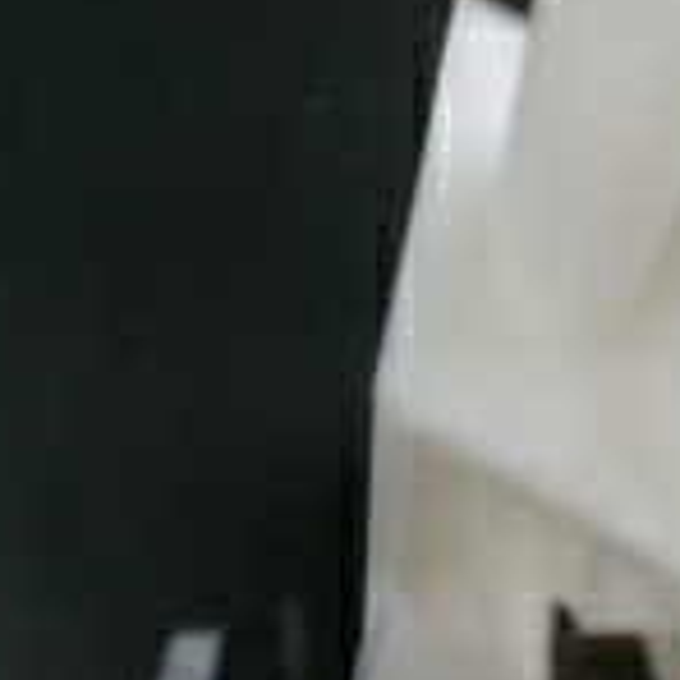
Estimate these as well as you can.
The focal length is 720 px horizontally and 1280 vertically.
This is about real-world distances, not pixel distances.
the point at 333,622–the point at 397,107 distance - 0.064 m
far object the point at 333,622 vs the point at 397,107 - the point at 397,107
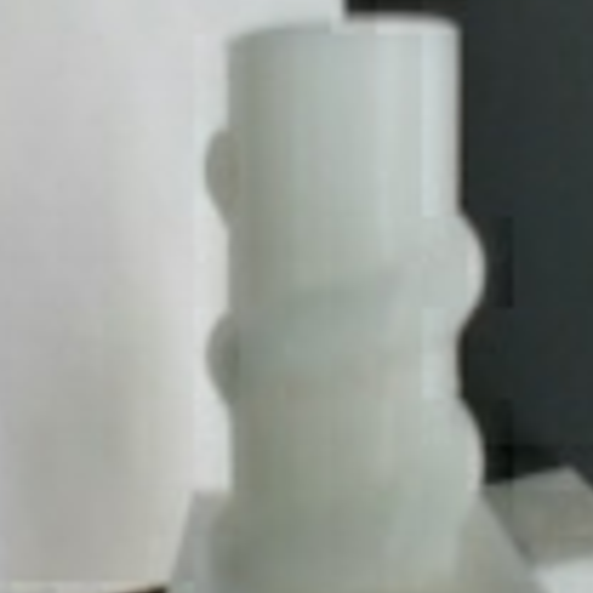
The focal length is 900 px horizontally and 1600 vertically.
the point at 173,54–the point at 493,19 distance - 0.055 m
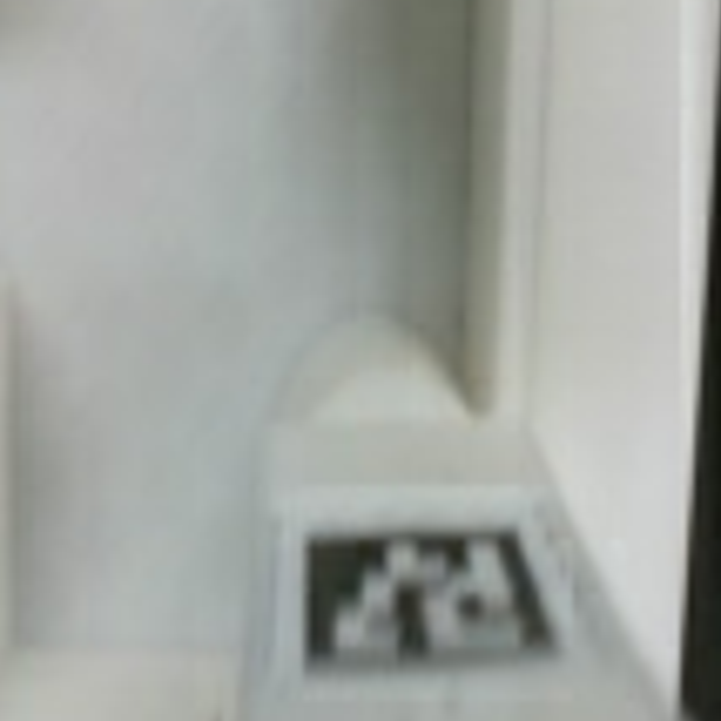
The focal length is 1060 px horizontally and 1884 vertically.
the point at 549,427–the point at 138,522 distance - 0.061 m
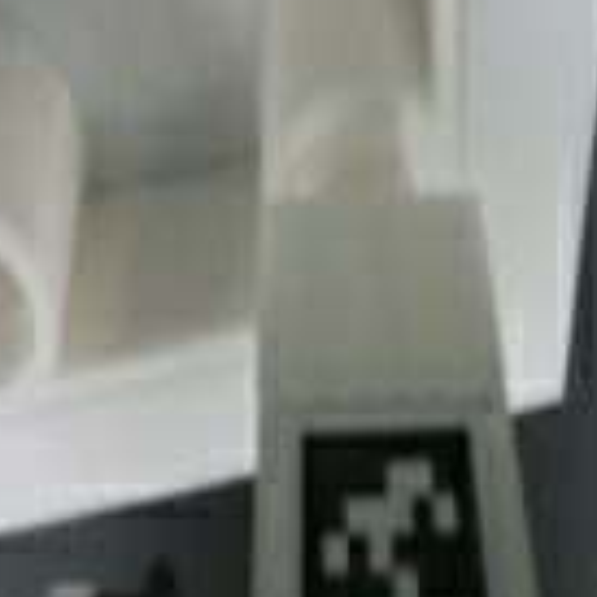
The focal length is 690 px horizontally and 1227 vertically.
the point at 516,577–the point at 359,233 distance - 0.036 m
